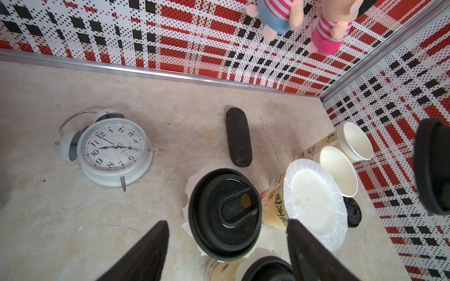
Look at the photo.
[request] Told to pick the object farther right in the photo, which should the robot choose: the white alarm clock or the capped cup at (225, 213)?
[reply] the capped cup
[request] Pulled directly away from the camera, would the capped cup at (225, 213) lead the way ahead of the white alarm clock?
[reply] no
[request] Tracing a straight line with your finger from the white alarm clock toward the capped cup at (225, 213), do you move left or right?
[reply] right
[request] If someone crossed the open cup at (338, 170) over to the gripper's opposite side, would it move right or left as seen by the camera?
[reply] left
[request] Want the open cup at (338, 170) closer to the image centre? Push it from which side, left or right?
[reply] right
